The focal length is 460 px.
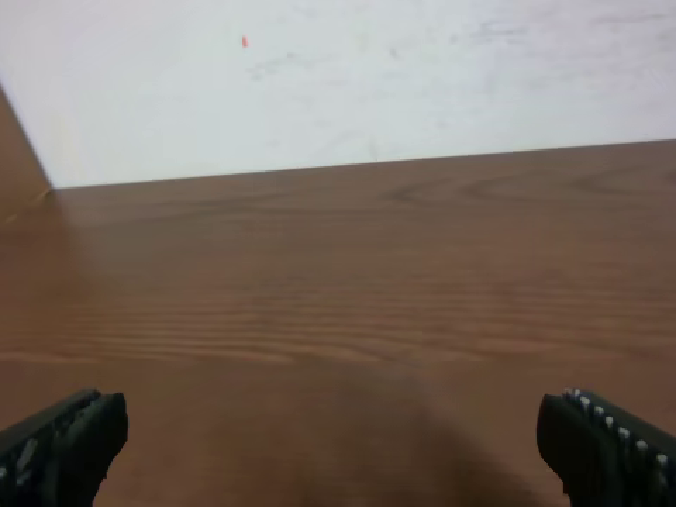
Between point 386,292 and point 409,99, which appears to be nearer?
point 386,292

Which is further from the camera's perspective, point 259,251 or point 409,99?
point 409,99

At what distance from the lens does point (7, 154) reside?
0.61m

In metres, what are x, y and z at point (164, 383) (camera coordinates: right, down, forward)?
(-0.125, 0.094, 0.327)

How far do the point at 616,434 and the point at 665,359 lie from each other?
0.871ft

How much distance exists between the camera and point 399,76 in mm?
547

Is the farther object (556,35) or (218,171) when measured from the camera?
(218,171)

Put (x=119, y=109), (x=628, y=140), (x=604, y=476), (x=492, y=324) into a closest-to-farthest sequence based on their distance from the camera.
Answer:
(x=604, y=476) → (x=492, y=324) → (x=628, y=140) → (x=119, y=109)

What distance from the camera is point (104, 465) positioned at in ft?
0.32

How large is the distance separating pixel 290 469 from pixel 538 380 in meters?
0.16

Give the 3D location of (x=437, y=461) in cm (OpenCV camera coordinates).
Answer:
(5.5, 11.5, 25.1)

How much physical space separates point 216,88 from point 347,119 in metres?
0.17

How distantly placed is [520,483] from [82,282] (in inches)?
16.72

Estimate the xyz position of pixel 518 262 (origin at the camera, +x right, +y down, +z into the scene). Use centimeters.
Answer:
(15.3, 0.8, 38.8)

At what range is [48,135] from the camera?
0.64 m

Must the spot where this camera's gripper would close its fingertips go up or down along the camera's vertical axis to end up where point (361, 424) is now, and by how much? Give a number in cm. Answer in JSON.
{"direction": "down", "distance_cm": 7.0}

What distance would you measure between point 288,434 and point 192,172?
470mm

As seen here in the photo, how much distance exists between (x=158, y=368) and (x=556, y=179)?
44.0 cm

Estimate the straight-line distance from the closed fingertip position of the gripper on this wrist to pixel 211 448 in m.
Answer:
0.21

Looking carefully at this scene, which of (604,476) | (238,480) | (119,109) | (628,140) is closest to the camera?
(604,476)

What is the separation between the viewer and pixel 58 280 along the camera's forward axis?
0.47 metres

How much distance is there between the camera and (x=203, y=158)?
637 millimetres

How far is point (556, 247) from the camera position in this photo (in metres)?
0.40

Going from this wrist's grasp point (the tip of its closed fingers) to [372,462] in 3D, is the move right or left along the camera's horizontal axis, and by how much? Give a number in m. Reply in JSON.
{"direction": "right", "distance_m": 0.021}

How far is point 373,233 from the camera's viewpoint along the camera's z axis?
459 millimetres

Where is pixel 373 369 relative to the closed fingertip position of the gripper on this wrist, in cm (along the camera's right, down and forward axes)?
(2.6, 4.5, 21.7)

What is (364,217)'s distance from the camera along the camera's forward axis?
489mm
